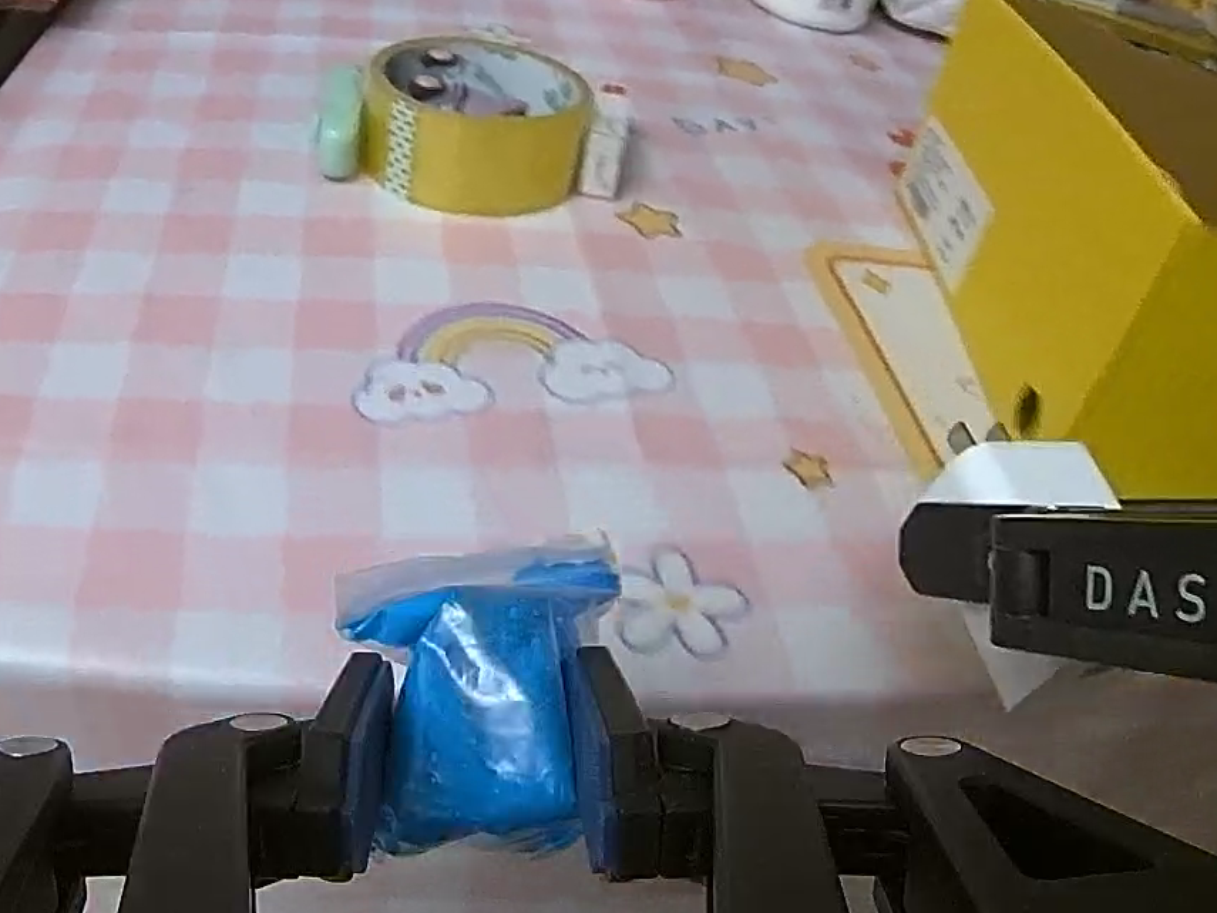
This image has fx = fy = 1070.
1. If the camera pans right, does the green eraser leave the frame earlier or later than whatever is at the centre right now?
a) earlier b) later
a) earlier
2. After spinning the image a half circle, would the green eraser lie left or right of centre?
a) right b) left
a) right
